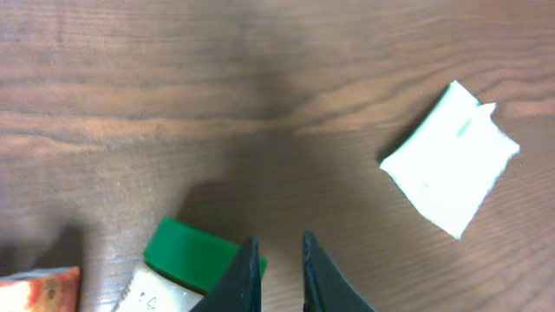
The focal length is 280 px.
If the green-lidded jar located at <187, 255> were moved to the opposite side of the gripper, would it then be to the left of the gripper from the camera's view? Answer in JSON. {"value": "no"}
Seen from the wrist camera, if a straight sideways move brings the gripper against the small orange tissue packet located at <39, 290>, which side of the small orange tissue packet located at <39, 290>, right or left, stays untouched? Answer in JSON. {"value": "left"}
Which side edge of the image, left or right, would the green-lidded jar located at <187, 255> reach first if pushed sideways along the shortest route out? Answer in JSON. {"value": "left"}
